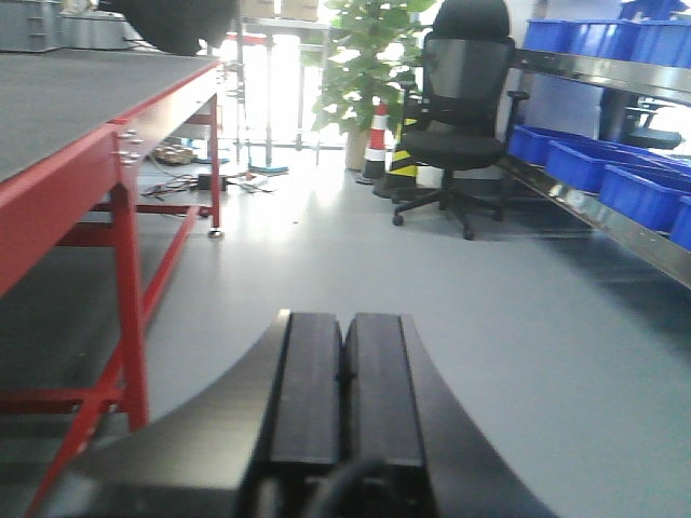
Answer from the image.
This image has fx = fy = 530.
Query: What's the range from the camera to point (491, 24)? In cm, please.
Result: I'd say 266 centimetres.
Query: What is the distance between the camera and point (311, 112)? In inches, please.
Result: 138 inches.
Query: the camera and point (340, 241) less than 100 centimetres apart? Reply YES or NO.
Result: NO.
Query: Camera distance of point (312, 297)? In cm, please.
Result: The depth is 202 centimetres.
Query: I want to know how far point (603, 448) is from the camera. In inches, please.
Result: Maybe 53 inches.
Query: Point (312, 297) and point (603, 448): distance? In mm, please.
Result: 1053 millimetres or so.
